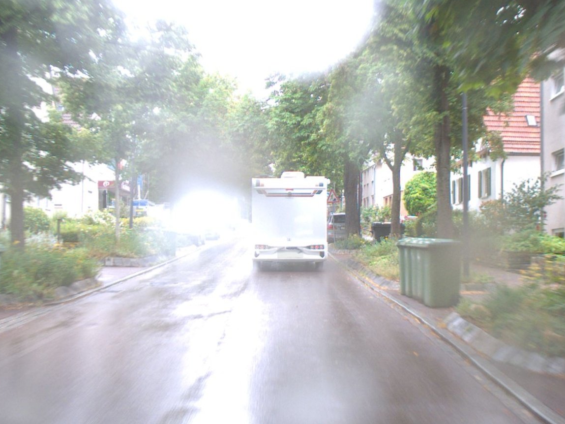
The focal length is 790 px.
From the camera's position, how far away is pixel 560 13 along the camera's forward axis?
25.6ft

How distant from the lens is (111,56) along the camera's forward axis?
668 inches

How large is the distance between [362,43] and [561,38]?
29.5 ft

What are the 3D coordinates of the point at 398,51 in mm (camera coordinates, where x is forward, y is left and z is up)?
(15699, -2291, 3031)

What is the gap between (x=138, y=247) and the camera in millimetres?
25963

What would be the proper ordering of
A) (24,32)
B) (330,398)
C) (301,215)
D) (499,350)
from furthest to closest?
(301,215)
(24,32)
(499,350)
(330,398)

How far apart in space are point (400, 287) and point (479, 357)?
8403mm

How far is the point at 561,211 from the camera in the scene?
28.1 metres

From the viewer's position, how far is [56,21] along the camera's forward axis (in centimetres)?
1333

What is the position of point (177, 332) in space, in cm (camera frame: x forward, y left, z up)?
(1068, 140, -155)

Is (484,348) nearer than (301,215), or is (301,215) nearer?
(484,348)

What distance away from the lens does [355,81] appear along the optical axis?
2796cm

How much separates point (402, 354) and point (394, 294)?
636cm

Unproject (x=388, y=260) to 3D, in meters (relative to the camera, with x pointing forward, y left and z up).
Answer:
(20.29, -2.72, -1.18)

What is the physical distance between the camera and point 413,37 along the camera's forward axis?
1101 cm

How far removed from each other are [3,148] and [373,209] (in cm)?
4724

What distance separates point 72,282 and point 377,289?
636 cm

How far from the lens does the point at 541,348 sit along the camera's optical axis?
7942 millimetres

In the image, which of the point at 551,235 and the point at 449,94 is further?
the point at 551,235

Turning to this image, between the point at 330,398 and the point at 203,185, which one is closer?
the point at 330,398

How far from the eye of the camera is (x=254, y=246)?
893 inches

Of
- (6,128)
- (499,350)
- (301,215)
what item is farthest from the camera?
(301,215)

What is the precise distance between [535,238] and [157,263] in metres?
11.9
